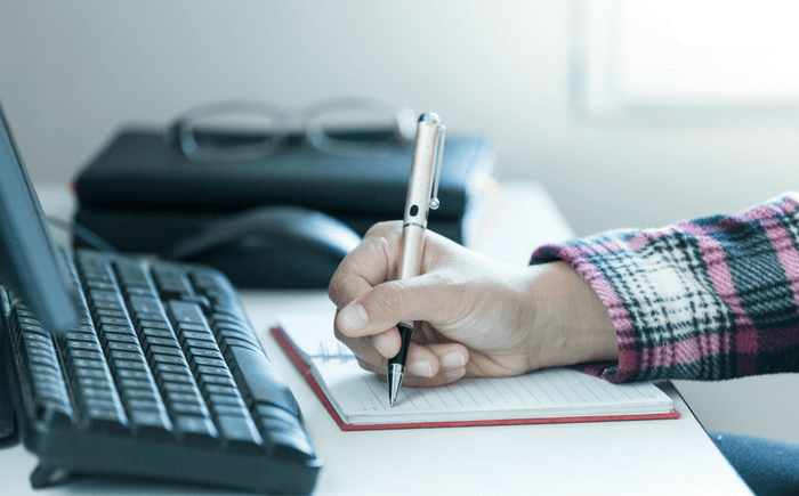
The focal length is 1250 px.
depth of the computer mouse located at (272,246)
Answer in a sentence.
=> That's 65.3 cm.
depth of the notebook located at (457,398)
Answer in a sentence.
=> That's 51.1 cm.
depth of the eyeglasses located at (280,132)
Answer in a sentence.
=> That's 82.5 cm.
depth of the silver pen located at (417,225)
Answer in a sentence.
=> That's 54.4 cm.
